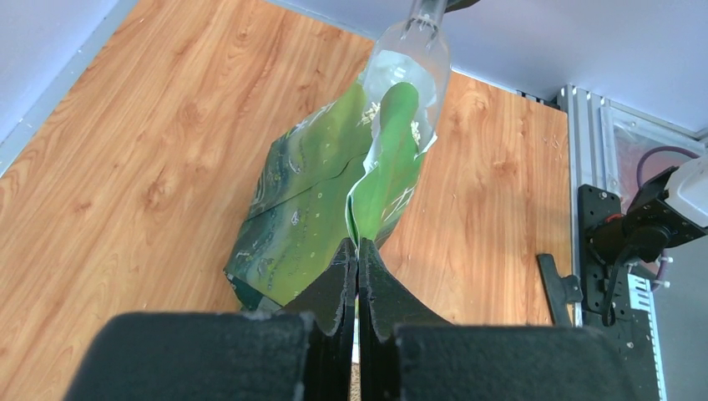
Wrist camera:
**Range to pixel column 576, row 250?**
The depth is 52.5 centimetres.

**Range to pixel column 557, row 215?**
The depth is 54.5 centimetres.

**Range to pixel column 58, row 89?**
The depth is 44.7 centimetres.

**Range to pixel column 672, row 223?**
The depth is 40.4 centimetres.

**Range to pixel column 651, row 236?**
The depth is 41.9 centimetres.

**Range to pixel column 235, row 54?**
The depth is 52.0 centimetres.

